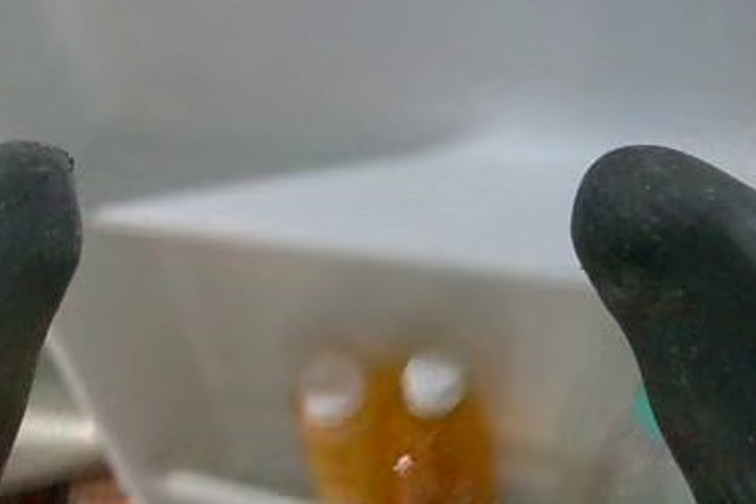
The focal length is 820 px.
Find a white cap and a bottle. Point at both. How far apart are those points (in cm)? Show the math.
White cap: pixel (432, 373), depth ≈ 46.5 cm
Bottle: pixel (446, 482), depth ≈ 49.3 cm
Offset across the image ≈ 7.5 cm
Depth offset = 49.3 − 46.5 = 2.8 cm
Distance = √(offset across the image² + depth offset²) = √(7.5² + 2.8²) = 8.0 cm
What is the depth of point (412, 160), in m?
0.381
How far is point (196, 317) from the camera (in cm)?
53.8
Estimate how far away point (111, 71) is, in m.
0.421
